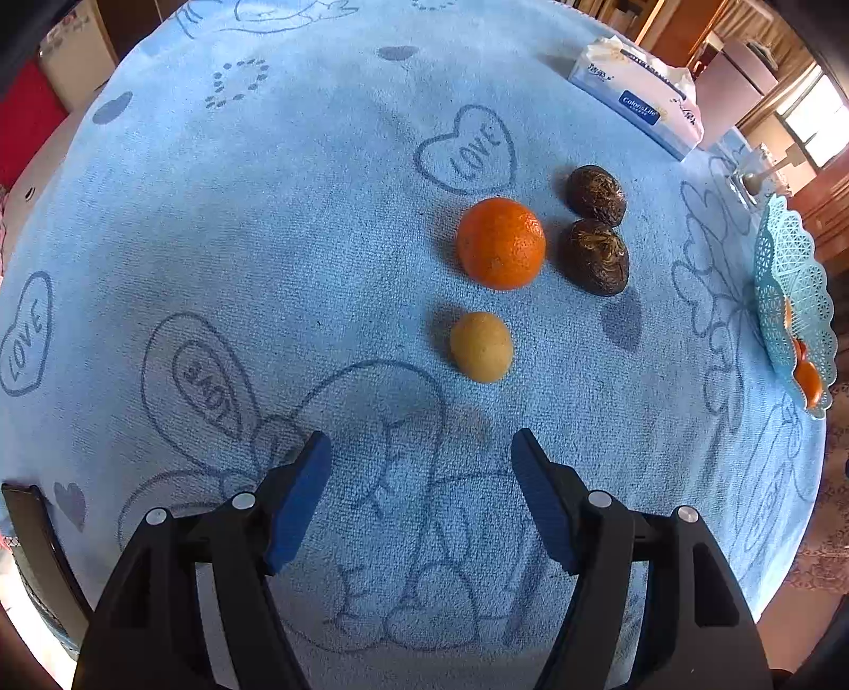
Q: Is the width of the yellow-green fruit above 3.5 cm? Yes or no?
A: no
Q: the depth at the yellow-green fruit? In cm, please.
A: 11.9 cm
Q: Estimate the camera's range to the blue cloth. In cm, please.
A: 13.3 cm
